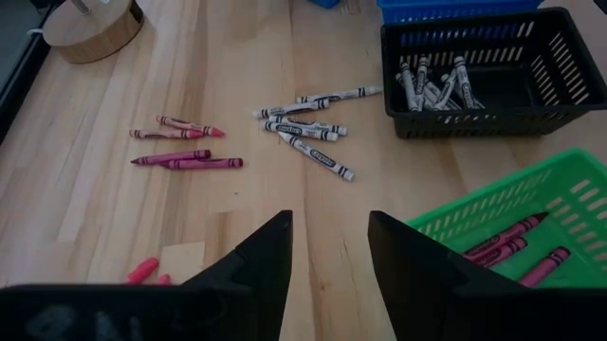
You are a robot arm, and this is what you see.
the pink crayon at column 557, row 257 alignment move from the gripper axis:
17 cm to the right, 7 cm down.
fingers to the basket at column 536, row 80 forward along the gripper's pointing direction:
20 cm.
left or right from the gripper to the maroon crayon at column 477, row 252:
Right.
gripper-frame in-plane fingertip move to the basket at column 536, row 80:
20 cm to the right, 4 cm up.
